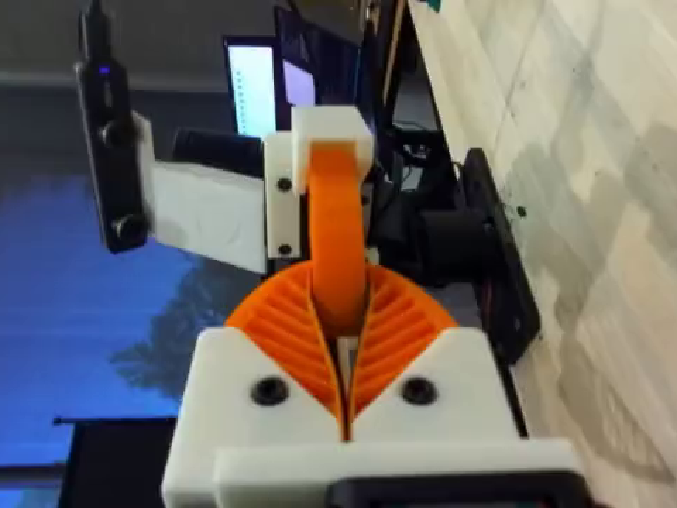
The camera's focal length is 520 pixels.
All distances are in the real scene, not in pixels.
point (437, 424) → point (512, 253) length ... 0.32 m
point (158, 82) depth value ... 3.41 m
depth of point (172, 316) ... 2.43 m
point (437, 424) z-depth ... 0.12 m
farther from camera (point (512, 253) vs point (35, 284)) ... point (35, 284)
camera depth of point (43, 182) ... 2.89 m
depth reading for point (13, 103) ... 3.28 m
